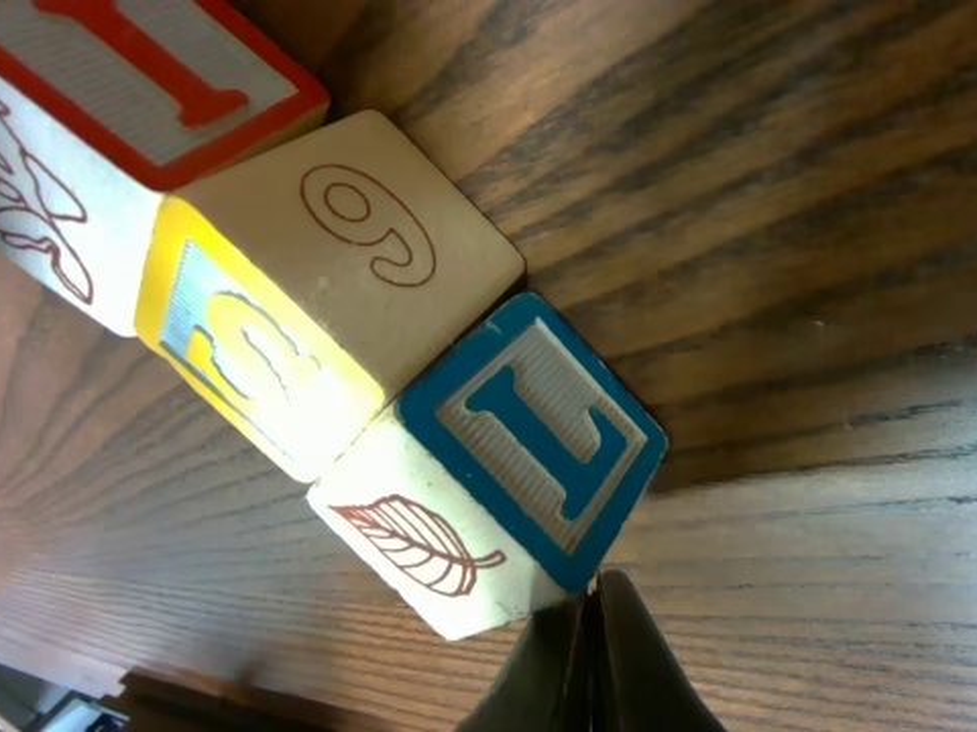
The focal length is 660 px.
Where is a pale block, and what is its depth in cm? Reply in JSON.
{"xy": [477, 497], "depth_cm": 7.4}
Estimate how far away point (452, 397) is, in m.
0.08
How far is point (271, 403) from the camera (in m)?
0.08
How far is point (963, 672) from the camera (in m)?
0.10
